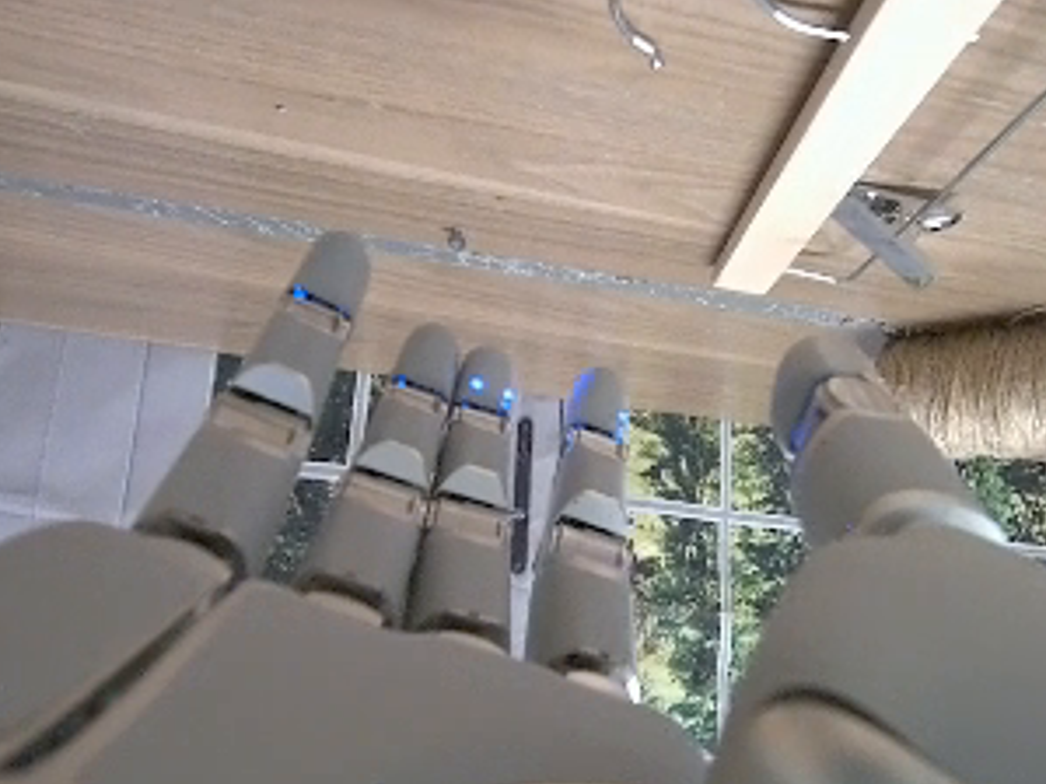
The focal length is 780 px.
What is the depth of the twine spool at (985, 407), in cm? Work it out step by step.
Physical size ≈ 7.3 cm
Endpoints: (974, 322), (993, 457)
Size in the image = √((993 − 974)² + (457 − 322)²) = 136 px
Depth = focal length × physical size ÷ size in the image = 780 × 7.3 ÷ 136 = 41.9 cm
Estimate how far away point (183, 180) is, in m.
0.354
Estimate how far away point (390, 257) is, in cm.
42.1
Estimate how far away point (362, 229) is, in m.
0.392
